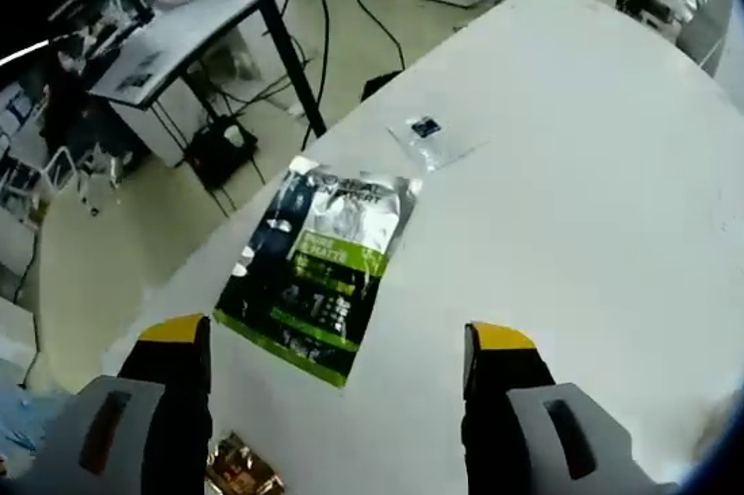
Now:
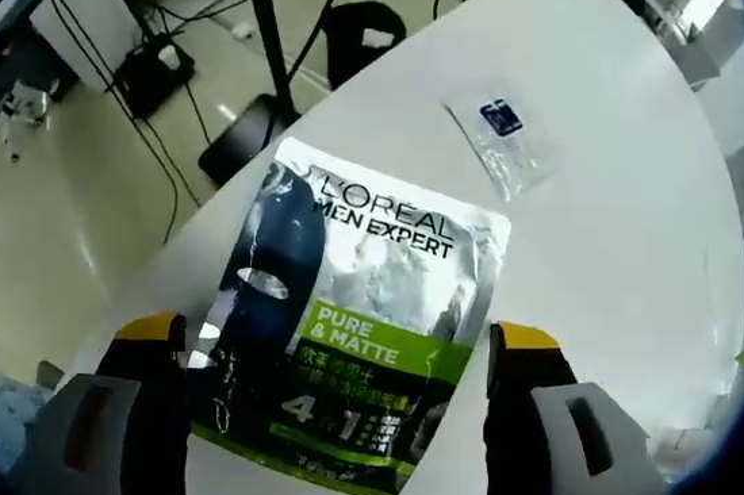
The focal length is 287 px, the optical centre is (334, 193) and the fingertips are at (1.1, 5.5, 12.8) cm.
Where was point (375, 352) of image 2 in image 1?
[334, 256]
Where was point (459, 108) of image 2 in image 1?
[396, 128]
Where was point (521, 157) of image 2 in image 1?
[440, 147]
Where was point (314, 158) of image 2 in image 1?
[310, 166]
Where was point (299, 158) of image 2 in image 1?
[302, 166]
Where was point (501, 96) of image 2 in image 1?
[428, 114]
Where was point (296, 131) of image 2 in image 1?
[302, 154]
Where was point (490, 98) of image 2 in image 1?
[420, 116]
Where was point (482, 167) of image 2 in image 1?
[407, 156]
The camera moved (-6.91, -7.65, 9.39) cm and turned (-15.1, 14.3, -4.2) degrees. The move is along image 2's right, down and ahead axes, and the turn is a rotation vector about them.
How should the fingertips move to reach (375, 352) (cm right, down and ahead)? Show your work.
Match in image 1: (334, 256)
Lens distortion: too large to triangulate
Estimated depth ~ 10.5 cm
Right of the camera ~ 1.7 cm
Down from the camera ~ 6.6 cm
From the fingertips = (right, down, depth) - fingertips = (1.7, 6.6, 10.5) - (1.1, 5.5, 12.8) = (0.6, 1.1, -2.3) cm
Between the fingers? maybe
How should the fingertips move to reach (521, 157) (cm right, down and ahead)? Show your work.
Match in image 1: (440, 147)
Lens distortion: too large to triangulate
Estimated depth ~ 13.7 cm
Right of the camera ~ 10.6 cm
Down from the camera ~ -2.0 cm
From the fingertips = (right, down, depth) - fingertips = (10.6, -2.0, 13.7) - (1.1, 5.5, 12.8) = (9.5, -7.5, 0.9) cm
Between the fingers? no
